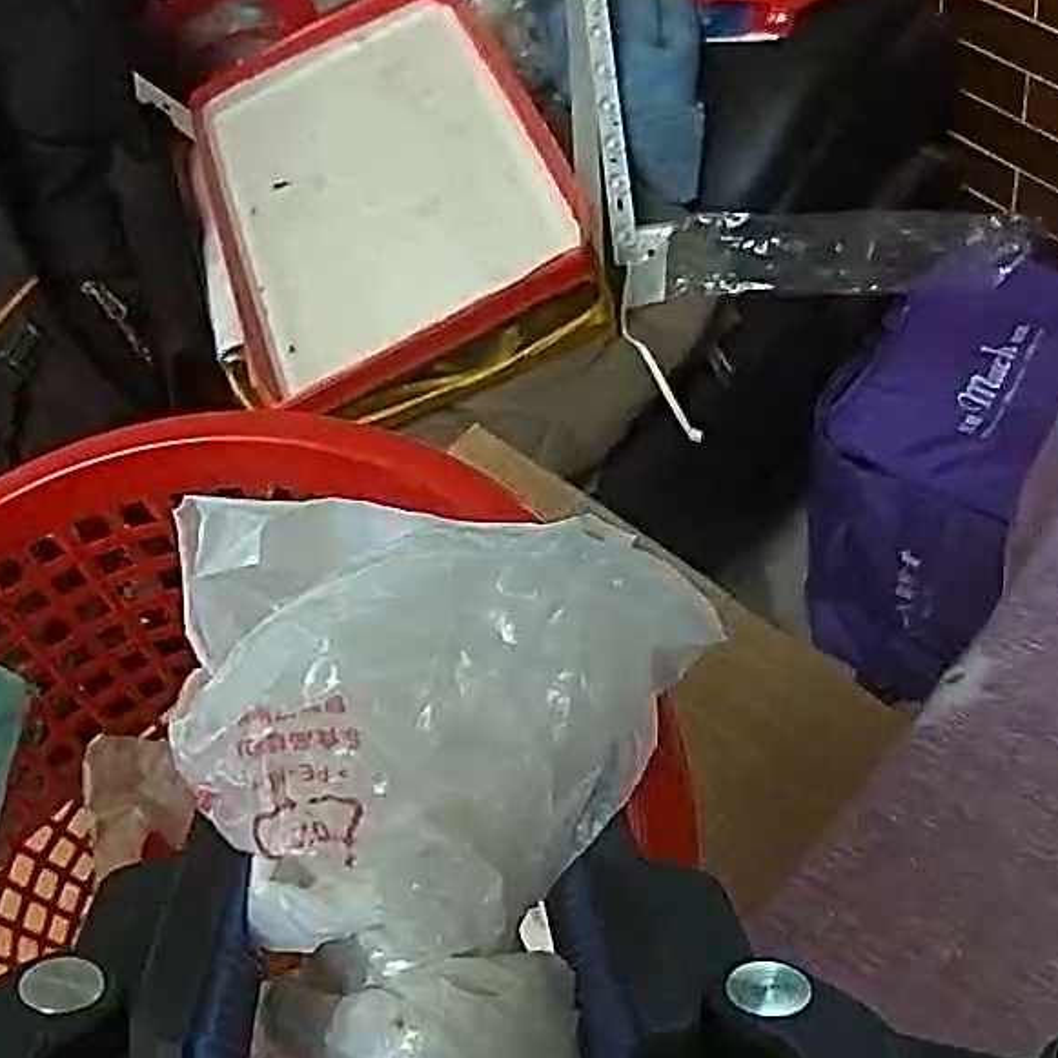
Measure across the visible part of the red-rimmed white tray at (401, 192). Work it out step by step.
Real size ≈ 23.7 cm
Opposite edges: (214, 271), (538, 111)
Size in the image = sqrt((538 - 214)^2 + (271 - 111)^2) = 361 px
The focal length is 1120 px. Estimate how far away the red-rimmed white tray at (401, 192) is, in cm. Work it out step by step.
Depth = focal length * real size / size in the image = 1120 * 23.7 / 361 = 73.5 cm
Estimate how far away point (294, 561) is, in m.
0.118
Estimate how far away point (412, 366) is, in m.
0.627
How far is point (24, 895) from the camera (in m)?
0.286
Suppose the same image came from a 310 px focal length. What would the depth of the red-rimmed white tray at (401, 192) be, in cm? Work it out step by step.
Depth = focal length * real size / size in the image = 310 * 23.7 / 361 = 20.4 cm
